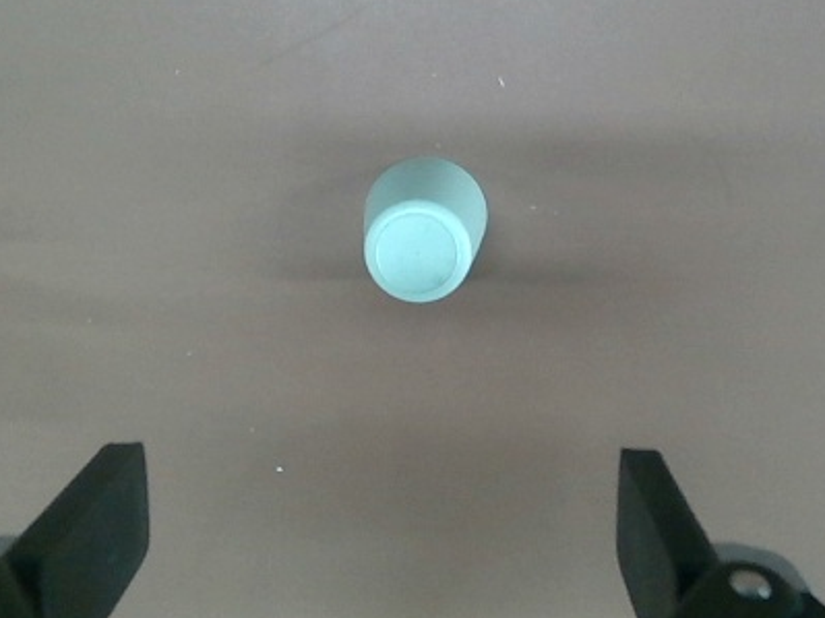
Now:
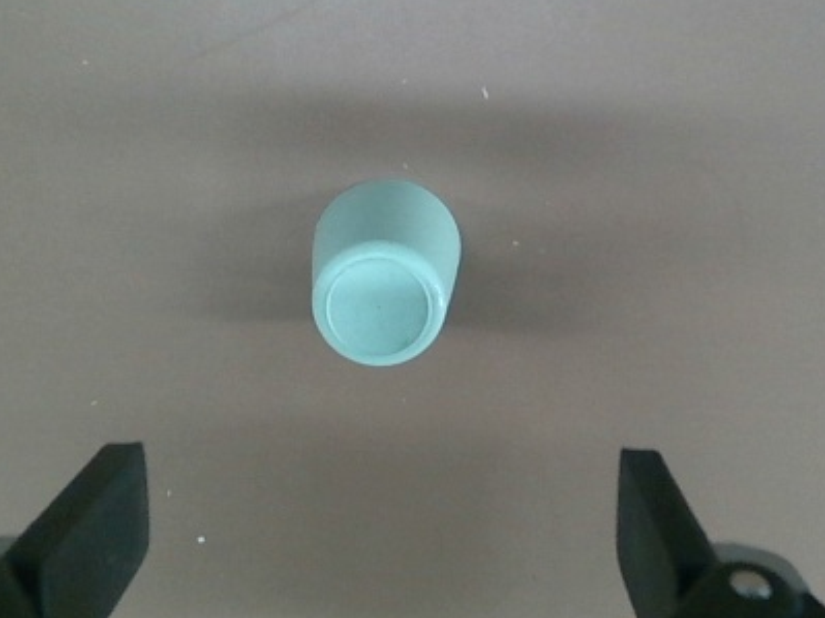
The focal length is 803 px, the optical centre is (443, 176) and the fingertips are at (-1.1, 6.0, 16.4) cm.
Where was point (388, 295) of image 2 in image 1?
[425, 243]
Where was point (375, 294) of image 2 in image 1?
[414, 242]
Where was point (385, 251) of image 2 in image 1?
[422, 207]
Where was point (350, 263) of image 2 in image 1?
[393, 218]
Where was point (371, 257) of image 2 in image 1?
[410, 212]
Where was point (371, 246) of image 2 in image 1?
[410, 204]
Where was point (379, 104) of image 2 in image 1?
[415, 96]
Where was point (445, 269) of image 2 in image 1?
[473, 226]
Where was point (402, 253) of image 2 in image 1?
[436, 209]
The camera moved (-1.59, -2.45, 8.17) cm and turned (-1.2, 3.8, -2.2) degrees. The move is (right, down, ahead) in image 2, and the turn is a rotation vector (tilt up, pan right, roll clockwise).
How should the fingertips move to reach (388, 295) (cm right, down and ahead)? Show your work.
In image 1: (425, 243)
Lens distortion: small
Corrected for the turn = (425, 243) rotated by (1.2, -3.8, 2.2) degrees = (369, 225)
Shift in y = 225 − 295 = -70 px
Pixels from centre = 225 − 176 = 49 px
Depth = (focal length × move down − pixels from centre × move ahead) ÷ shift = (803 × (-2.45) − 49 × 8.17) ÷ (-70) = (-1967.35 − 400.33) ÷ (-70) = -2367.68 ÷ (-70) = 33.8 cm
Right of the camera = (x − centre x) × depth ÷ focal length = (388 − 443) × 33.8 ÷ 803 = -2.3 cm
Down from the camera = (y − centre y) × depth ÷ focal length = (295 − 176) × 33.8 ÷ 803 = 5.0 cm
From the fingertips = (right, down, depth) − fingertips = (-2.3, 5.0, 33.8) − (-1.1, 6.0, 16.4) = (-1.2, -1.0, 17.4) cm
If I closed now, would that point be between the fingertips? no
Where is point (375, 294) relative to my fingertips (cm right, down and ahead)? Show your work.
In image 1: (414, 242)
Lens distortion: small
Corrected for the turn = (414, 242) rotated by (1.2, -3.8, 2.2) degrees = (358, 223)
Shift in y = 223 − 294 = -71 px
Pixels from centre = 223 − 176 = 47 px
Depth = (focal length × move down − pixels from centre × move ahead) ÷ shift = (803 × (-2.45) − 47 × 8.17) ÷ (-71) = (-1967.35 − 383.99) ÷ (-71) = -2351.34 ÷ (-71) = 33.1 cm
Right of the camera = (x − centre x) × depth ÷ focal length = (375 − 443) × 33.1 ÷ 803 = -2.8 cm
Down from the camera = (y − centre y) × depth ÷ focal length = (294 − 176) × 33.1 ÷ 803 = 4.9 cm
From the fingertips = (right, down, depth) − fingertips = (-2.8, 4.9, 33.1) − (-1.1, 6.0, 16.4) = (-1.7, -1.1, 16.7) cm
If I closed now, would that point be between the fingertips? no
